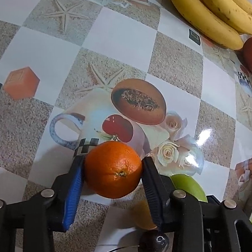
What does the orange near (113, 170) measure across? Answer: 3.6 cm.
Where along the depth axis is the orange near (113, 170), counting from the camera? Answer: 9.9 cm.
